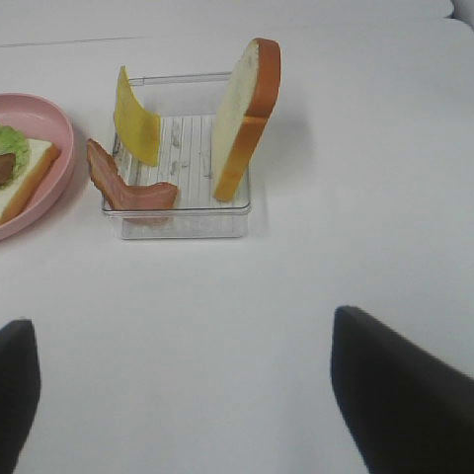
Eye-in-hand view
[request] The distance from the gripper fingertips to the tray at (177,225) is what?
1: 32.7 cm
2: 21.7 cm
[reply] 1: 32.7 cm
